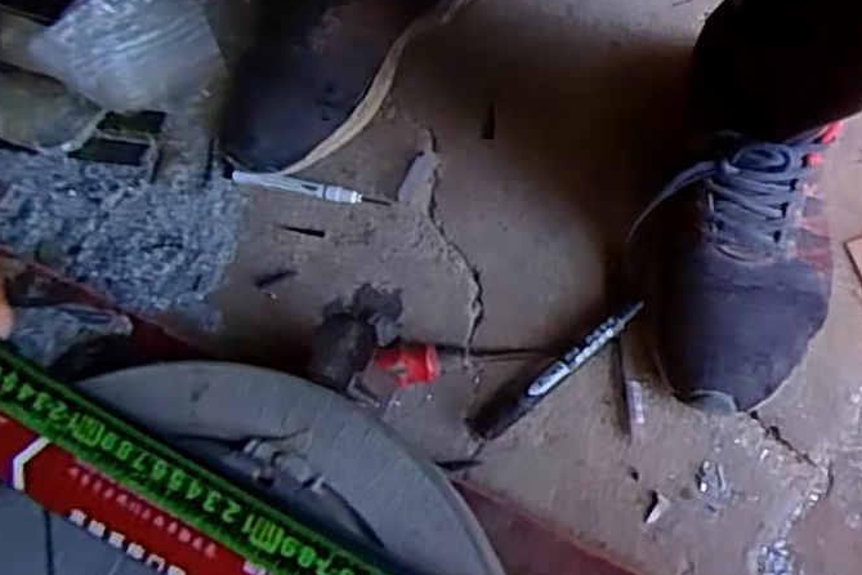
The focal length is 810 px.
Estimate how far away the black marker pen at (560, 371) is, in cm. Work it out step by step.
Edge pixels: (475, 435), (640, 300)
True size parallel to the image plane ≈ 13.4 cm
Size in pixels = √((640 - 475)² + (435 - 300)²) = 213 px
Distance from the camera = focal length × true size / size in pixels = 810 × 13.4 / 213 = 51.0 cm
